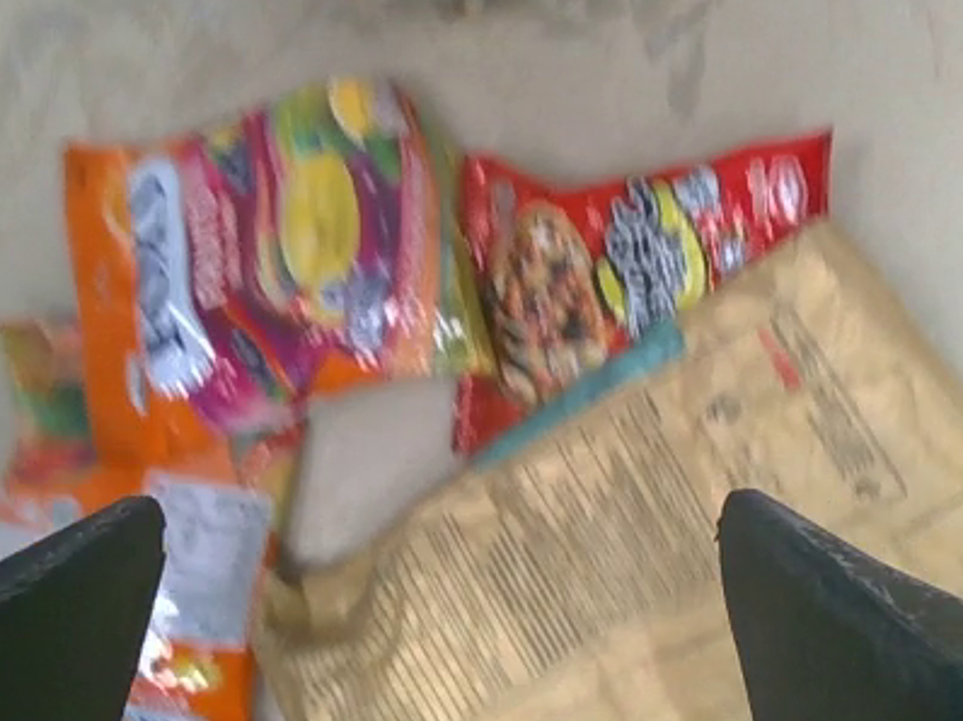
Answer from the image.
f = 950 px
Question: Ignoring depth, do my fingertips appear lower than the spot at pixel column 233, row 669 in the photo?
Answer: No.

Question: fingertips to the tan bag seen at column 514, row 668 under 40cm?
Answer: yes

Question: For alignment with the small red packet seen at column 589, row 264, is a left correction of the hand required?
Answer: no

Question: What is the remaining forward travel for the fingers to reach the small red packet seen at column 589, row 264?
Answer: Still 16.5cm.

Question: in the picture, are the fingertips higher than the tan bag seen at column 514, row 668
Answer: Yes.

